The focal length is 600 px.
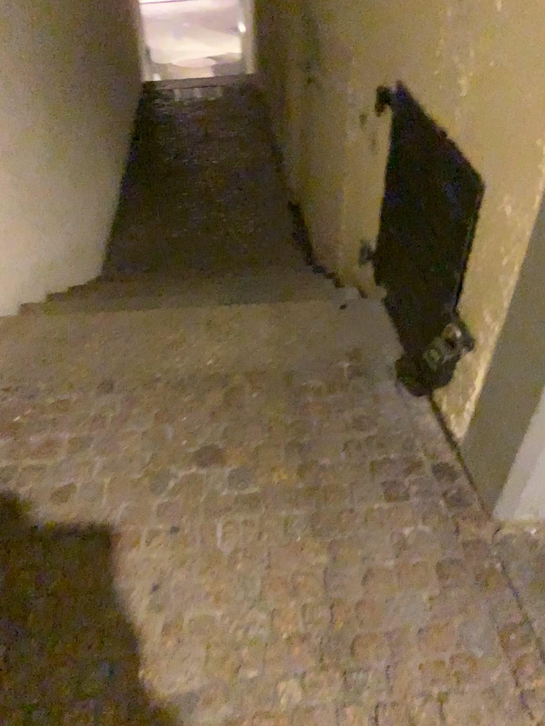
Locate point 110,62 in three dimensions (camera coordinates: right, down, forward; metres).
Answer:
(-1.23, -2.25, 4.59)

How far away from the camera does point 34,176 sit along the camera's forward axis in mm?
2525

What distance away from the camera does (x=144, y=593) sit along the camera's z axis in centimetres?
126

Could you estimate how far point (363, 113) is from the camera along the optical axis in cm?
214

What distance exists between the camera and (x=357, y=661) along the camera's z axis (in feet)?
3.76

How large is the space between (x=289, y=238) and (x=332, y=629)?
3.14 metres

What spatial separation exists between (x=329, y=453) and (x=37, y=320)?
111 cm

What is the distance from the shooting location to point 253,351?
1823 mm

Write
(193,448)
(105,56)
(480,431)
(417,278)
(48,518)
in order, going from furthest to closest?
1. (105,56)
2. (417,278)
3. (193,448)
4. (48,518)
5. (480,431)

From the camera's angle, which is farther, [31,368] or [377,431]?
[31,368]

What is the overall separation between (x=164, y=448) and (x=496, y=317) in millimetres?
867

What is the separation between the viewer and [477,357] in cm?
137

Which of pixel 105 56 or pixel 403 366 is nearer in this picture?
pixel 403 366

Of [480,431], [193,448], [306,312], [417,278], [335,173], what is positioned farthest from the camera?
[335,173]

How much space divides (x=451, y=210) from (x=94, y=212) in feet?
8.81

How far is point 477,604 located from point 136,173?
4537 millimetres

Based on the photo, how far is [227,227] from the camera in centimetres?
417

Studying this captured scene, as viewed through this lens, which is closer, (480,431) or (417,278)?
(480,431)

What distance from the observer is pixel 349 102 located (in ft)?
7.60

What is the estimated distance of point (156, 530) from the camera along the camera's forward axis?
137 centimetres

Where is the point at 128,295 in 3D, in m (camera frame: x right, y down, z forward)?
(-0.53, -0.22, 2.22)

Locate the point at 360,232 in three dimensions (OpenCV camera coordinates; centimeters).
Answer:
(35, -48, 236)

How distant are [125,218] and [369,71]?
2686 mm
